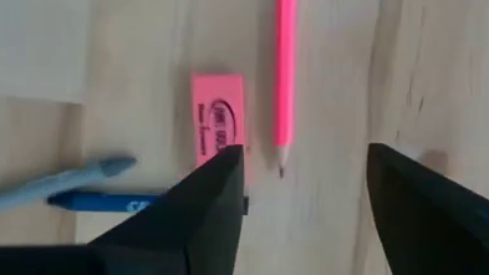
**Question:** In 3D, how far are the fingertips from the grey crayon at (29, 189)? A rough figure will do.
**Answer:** about 13 cm

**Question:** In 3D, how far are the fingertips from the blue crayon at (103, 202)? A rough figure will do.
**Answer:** about 11 cm

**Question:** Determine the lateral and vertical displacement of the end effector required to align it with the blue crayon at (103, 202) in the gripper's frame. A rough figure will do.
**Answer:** left: 8 cm, down: 5 cm

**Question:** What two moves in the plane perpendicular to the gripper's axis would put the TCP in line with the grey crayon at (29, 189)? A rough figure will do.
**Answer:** left: 11 cm, down: 4 cm

